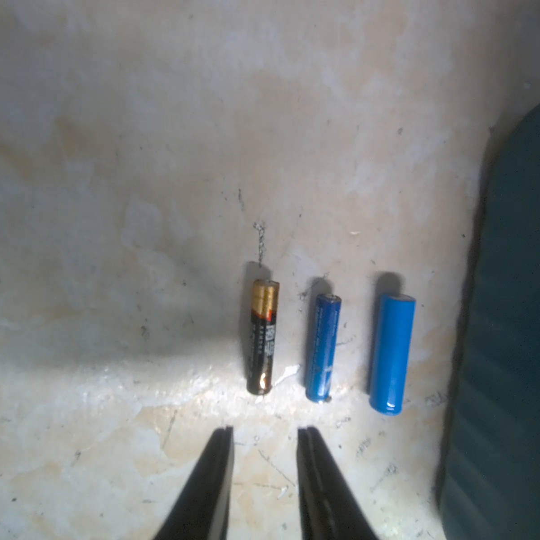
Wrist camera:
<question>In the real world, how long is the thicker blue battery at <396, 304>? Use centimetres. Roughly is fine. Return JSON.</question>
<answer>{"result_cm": 5}</answer>
